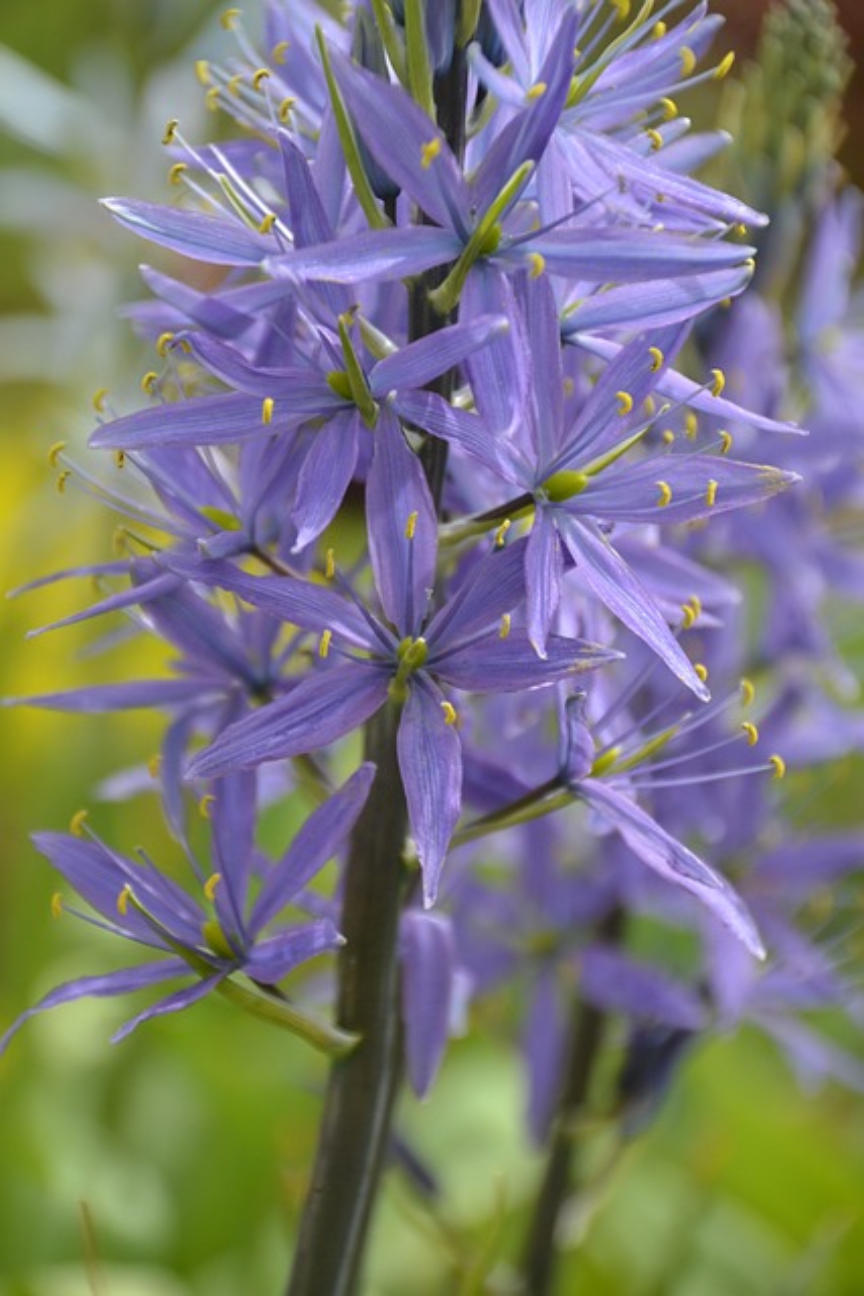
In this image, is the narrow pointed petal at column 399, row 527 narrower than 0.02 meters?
Yes

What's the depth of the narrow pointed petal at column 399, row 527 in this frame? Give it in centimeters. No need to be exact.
I'd estimate 35 centimeters.

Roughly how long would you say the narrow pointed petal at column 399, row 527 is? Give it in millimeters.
Estimated 30 millimeters.

